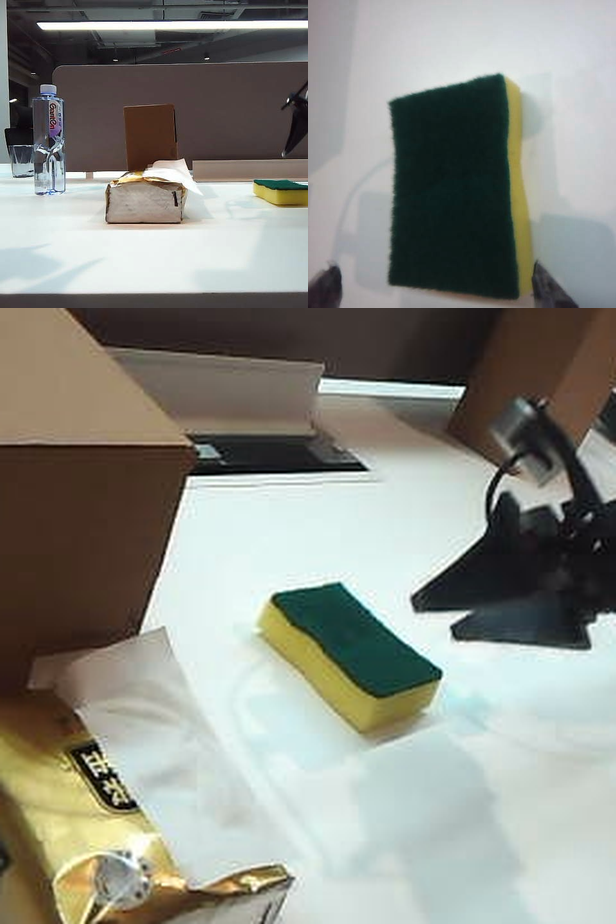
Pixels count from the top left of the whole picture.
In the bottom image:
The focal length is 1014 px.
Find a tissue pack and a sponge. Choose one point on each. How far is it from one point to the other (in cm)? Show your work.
Tissue pack: pixel (97, 851), depth ≈ 38.0 cm
Sponge: pixel (353, 656), depth ≈ 62.0 cm
Offset across the image ≈ 13.0 cm
Depth offset = 62.0 - 38.0 = 24.0 cm
Distance = √(offset across the image² + depth offset²) = √(13.0² + 24.0²) = 27.3 cm
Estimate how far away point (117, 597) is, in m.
0.450
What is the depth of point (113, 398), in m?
0.422
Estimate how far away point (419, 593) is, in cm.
58.4
